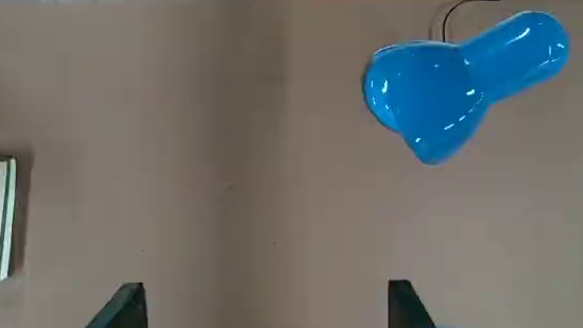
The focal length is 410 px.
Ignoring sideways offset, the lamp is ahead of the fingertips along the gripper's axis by 16 centimetres.
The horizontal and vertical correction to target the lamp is 11 centimetres to the right and 7 centimetres up.
